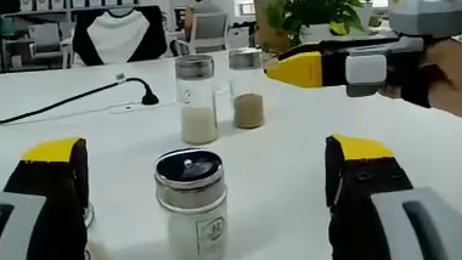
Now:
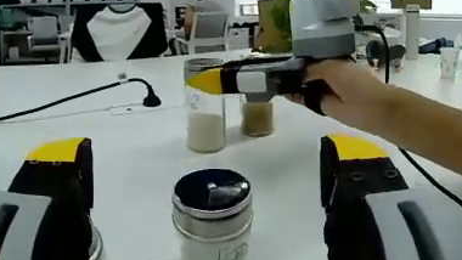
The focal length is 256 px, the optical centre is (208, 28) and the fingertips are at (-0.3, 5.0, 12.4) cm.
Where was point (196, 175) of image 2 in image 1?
[178, 156]
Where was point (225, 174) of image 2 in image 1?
[201, 152]
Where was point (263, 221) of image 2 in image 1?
[251, 206]
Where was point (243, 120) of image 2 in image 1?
[235, 114]
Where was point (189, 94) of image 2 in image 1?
[181, 89]
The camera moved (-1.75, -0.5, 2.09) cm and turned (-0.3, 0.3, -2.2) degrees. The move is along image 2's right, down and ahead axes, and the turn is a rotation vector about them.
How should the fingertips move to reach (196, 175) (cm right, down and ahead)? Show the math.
In image 1: (178, 156)
Lens distortion: too large to triangulate
Depth by eye ~ 13.0 cm
Right of the camera ~ -0.7 cm
Down from the camera ~ 8.5 cm
Offset = (right, down, depth) - fingertips = (-0.7, 8.5, 13.0) - (-0.3, 5.0, 12.4) = (-0.4, 3.5, 0.6) cm
Would the fingertips close on that exact spot? no
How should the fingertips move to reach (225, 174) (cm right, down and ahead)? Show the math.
In image 1: (201, 152)
Lens distortion: too large to triangulate
Depth by eye ~ 13.1 cm
Right of the camera ~ 1.0 cm
Down from the camera ~ 8.5 cm
Offset = (right, down, depth) - fingertips = (1.0, 8.5, 13.1) - (-0.3, 5.0, 12.4) = (1.3, 3.5, 0.7) cm
Would the fingertips close on that exact spot? no
